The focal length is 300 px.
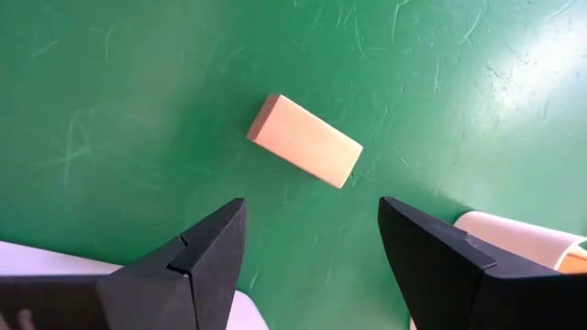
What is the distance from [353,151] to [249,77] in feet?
0.25

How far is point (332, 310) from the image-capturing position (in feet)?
0.75

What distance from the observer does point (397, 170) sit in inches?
8.90

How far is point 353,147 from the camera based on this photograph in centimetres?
17.6

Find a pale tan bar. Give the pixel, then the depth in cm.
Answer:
(305, 153), 17.0 cm

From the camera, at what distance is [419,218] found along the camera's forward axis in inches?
3.46

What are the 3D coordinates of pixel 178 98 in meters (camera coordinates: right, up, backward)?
(-0.066, 0.038, -0.171)

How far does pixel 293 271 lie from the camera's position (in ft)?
0.70

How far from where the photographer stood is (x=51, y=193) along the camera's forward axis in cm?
15.9

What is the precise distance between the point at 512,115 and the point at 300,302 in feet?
0.78

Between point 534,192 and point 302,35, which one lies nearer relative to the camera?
point 302,35

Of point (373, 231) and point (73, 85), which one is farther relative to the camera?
point (373, 231)

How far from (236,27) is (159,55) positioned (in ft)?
0.15

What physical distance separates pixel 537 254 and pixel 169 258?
0.715 ft

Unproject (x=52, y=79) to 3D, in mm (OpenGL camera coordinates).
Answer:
(-123, 43, -151)

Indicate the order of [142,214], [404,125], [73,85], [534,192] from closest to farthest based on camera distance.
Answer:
[73,85] < [142,214] < [404,125] < [534,192]

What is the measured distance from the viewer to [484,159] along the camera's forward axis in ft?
0.83

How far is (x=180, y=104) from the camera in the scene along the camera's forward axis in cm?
17.2
